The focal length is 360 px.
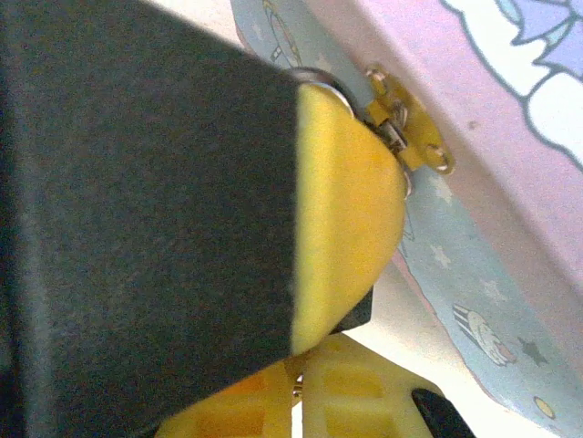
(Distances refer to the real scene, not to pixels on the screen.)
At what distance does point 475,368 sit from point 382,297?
4.2 centimetres

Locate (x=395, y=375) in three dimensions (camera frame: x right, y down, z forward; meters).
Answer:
(0.021, 0.030, 0.068)

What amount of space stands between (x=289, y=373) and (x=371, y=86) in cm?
6.1

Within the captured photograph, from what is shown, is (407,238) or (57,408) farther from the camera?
(407,238)

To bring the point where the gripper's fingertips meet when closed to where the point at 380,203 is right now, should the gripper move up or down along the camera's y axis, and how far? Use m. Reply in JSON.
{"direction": "up", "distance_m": 0.036}

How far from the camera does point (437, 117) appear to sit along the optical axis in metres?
0.06

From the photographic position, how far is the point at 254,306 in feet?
0.15

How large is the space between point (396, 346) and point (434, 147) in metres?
0.10

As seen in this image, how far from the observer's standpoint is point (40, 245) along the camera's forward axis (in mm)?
36

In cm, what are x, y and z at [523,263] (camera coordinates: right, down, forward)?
(4.0, 0.8, 6.0)

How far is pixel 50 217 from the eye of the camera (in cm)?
3.6

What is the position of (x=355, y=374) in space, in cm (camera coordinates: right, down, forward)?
(1.4, 3.2, 7.1)

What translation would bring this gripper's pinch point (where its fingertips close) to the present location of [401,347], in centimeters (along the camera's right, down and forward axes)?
(4.4, 1.9, 5.1)

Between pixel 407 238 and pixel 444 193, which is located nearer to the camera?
pixel 444 193

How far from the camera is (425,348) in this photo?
0.470 ft

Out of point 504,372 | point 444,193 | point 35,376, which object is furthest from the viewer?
point 504,372

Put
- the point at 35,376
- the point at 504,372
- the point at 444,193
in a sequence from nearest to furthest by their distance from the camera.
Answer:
the point at 35,376 < the point at 444,193 < the point at 504,372

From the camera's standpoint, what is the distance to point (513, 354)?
8.4cm

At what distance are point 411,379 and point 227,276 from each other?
1.77 inches

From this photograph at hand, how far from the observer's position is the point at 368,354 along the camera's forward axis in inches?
3.01

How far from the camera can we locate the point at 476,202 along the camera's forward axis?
61 millimetres

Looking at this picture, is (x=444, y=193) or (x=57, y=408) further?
(x=444, y=193)

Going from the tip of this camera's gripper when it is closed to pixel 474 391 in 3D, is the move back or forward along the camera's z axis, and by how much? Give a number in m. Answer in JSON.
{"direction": "forward", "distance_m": 0.045}

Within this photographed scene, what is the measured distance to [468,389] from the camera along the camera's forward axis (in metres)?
0.14

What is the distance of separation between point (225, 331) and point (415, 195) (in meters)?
0.06

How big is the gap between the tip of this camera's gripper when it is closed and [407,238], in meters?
0.04
